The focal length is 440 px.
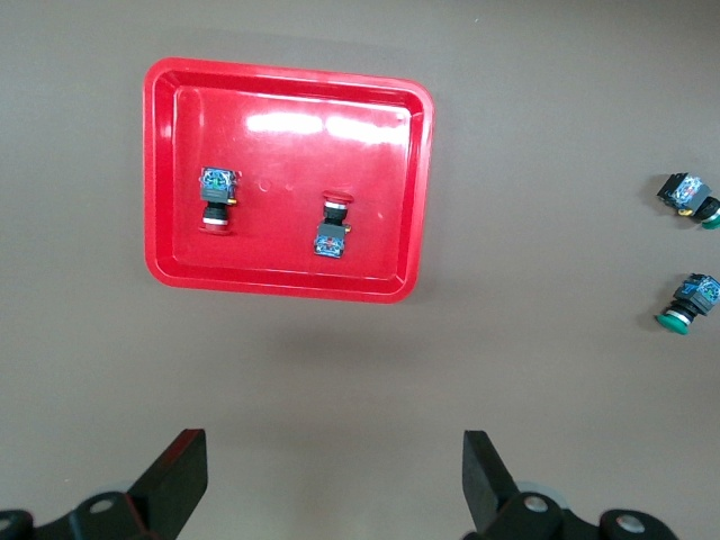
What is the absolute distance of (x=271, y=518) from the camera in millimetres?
634

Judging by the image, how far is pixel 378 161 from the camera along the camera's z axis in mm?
538

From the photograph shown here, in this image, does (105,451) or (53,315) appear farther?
(105,451)

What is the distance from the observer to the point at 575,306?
1.904 ft

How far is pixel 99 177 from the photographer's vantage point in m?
0.535

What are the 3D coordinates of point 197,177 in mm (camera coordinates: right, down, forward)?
(-205, -121, 536)

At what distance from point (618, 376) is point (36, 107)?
82.5 cm

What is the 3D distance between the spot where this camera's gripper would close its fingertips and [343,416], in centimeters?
46.0

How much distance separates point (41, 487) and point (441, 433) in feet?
1.887

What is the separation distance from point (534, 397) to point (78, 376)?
2.056 feet

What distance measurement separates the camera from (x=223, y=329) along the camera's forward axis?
0.576 metres

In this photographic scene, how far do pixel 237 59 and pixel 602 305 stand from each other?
22.02 inches

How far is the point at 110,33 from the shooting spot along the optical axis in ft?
1.655

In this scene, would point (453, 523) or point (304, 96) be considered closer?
point (304, 96)

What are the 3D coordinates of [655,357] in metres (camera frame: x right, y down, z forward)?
(0.403, 0.114, 0.597)

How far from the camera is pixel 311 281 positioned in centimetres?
55.0

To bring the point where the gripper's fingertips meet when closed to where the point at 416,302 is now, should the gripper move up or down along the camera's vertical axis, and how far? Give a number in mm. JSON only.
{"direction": "up", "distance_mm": 27}

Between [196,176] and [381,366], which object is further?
[381,366]

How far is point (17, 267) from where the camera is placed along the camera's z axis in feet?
1.818

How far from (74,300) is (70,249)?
2.69 inches

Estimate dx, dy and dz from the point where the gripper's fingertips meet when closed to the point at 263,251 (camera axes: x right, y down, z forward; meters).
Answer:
(-0.117, -0.092, 0.393)

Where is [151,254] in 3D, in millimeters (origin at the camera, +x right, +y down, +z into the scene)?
(-257, -24, 526)

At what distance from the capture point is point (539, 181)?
0.548 m

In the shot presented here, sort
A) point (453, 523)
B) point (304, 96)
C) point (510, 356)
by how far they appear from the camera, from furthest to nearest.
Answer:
point (453, 523)
point (510, 356)
point (304, 96)

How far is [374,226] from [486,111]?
0.642 ft

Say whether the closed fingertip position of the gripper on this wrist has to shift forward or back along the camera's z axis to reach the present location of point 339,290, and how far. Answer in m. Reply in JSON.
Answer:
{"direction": "forward", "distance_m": 0.377}

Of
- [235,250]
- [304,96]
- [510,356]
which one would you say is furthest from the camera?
[510,356]
